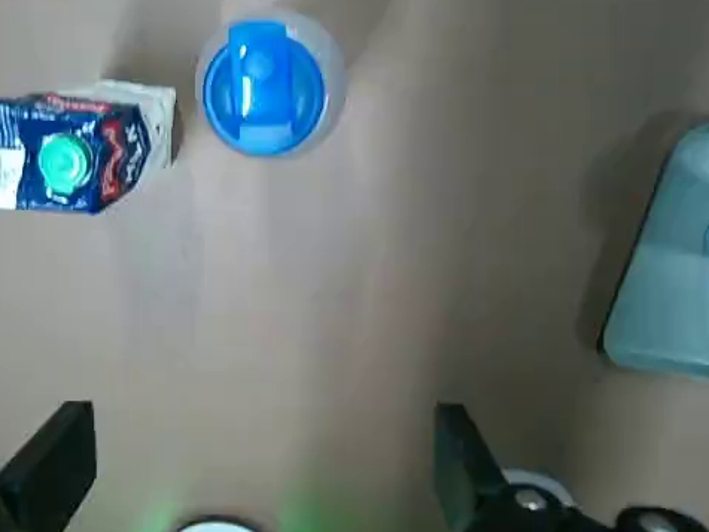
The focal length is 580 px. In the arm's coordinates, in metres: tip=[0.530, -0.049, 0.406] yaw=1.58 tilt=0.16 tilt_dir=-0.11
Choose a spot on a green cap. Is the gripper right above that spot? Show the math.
Green cap: pixel (63, 155)
Where the gripper would land: (305, 156)
Error right in the picture: about -0.147 m
Error up in the picture: about 0.034 m
Picture right, in the arm's axes = (cos(yaw), sin(yaw)) = (cos(1.58), sin(1.58)) = (-0.009, 1.000)
Picture up, in the arm's axes = (-sin(yaw), cos(yaw)) = (-1.000, -0.009)
Move = error right * picture right + error up * picture up = -0.147 * (-0.009, 1.000) + 0.034 * (-1.000, -0.009) = (-0.033, -0.147) m
Target = tip + move = (0.530, -0.049) + (-0.033, -0.147) = (0.497, -0.196) m
Length of the move = sqrt((-0.033)^2 + (-0.147)^2) = 0.151 m
Lined up (within 0.02 m)? 0.151 >= 0.02, so no
